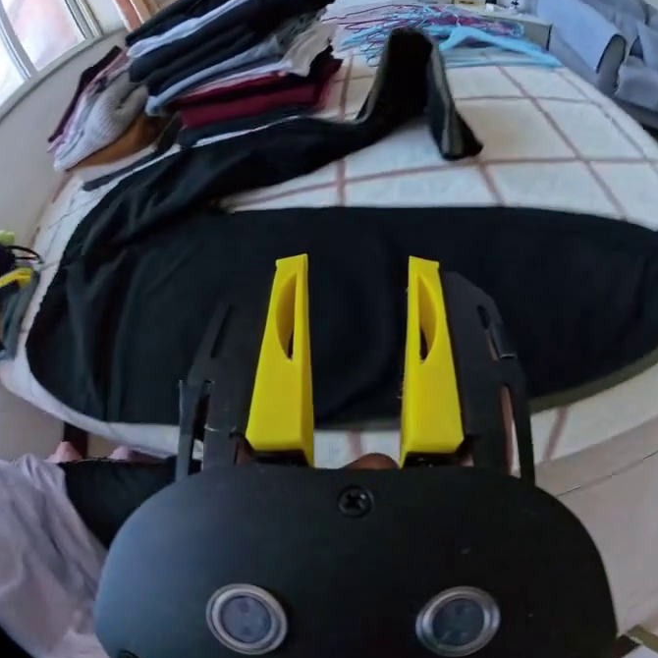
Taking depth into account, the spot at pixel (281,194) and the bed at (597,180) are 44.3 centimetres apart.
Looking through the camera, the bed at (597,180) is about 21.7 centimetres away.
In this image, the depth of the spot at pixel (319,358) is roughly 23.2 centimetres.
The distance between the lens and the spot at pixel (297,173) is 34.0 centimetres.
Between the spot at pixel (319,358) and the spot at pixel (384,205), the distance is 17.3 centimetres.
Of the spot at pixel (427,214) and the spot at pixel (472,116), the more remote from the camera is the spot at pixel (472,116).
